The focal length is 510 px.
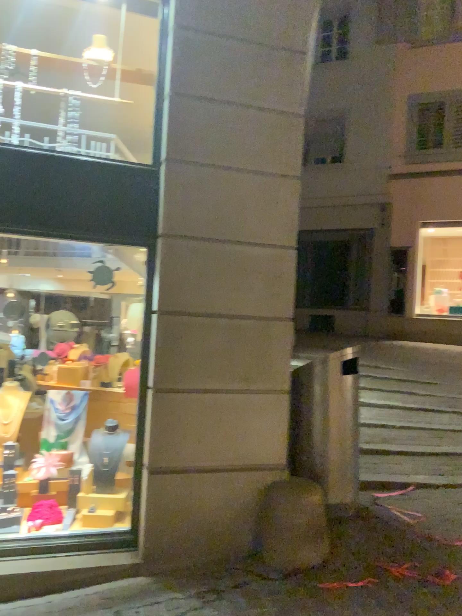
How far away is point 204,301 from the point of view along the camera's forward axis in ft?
10.5

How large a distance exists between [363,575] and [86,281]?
2364 mm

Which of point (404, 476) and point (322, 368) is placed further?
point (404, 476)

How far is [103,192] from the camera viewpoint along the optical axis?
3180 millimetres

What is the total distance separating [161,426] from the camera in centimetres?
311

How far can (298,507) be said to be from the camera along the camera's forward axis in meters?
3.14

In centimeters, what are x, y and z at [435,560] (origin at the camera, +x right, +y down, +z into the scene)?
(121, 152, 301)

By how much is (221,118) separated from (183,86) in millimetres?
300

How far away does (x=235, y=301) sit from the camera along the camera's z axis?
326 centimetres

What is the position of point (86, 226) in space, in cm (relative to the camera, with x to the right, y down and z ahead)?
(-88, -46, 315)

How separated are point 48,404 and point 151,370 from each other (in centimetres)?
120

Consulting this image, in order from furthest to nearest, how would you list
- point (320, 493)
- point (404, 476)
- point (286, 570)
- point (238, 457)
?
point (404, 476), point (320, 493), point (238, 457), point (286, 570)

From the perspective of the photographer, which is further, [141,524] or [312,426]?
[312,426]

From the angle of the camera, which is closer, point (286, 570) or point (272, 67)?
point (286, 570)

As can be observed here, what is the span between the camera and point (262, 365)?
3.30 meters

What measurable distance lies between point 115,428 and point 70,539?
2.39 feet

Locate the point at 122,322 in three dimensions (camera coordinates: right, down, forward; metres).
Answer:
(-0.69, 0.14, 3.29)

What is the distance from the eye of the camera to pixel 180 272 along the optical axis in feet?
10.4

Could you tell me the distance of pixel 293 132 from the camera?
3.39 meters

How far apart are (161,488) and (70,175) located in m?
1.97

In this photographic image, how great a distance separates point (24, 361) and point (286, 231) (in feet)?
5.97

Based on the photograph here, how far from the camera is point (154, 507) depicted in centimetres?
307

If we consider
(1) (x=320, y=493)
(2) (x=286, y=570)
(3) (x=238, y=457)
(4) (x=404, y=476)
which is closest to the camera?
(2) (x=286, y=570)
